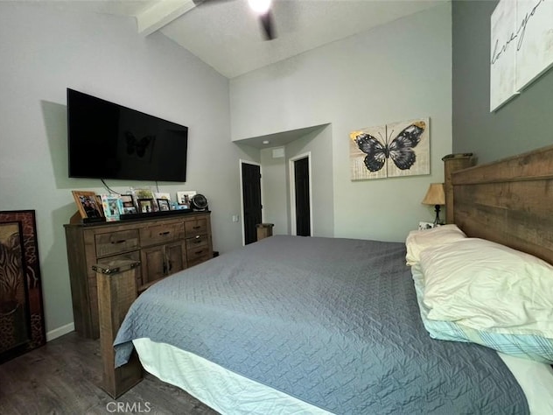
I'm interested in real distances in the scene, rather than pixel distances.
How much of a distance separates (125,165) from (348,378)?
2808 mm

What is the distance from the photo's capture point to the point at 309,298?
1059mm

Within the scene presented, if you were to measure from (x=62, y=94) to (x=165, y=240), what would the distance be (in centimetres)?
167

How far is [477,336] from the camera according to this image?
71 cm

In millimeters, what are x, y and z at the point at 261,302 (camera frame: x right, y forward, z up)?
(-73, 1034, -450)

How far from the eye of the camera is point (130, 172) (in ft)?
8.26

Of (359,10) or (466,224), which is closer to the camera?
(466,224)

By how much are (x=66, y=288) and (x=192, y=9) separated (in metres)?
3.05

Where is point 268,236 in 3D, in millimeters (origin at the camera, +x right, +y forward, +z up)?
(-110, 2841, -382)

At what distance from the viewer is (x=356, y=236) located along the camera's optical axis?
3189mm

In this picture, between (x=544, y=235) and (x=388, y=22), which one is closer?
(x=544, y=235)

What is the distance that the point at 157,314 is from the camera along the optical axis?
113 cm

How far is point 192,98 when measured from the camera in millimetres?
3369

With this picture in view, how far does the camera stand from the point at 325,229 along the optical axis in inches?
140

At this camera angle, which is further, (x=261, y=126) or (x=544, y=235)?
(x=261, y=126)

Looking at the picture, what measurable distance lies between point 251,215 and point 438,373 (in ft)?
13.6

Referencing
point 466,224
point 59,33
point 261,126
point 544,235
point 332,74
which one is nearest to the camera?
point 544,235

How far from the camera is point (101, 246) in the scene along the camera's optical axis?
1.91 meters

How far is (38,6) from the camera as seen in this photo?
1.88 meters

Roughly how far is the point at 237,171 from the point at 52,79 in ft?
8.80

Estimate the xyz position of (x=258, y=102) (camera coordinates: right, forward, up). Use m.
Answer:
(-0.31, 3.79, 1.82)

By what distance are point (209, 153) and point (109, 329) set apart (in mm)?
2914

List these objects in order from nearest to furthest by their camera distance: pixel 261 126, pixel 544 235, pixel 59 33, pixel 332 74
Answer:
pixel 544 235
pixel 59 33
pixel 332 74
pixel 261 126
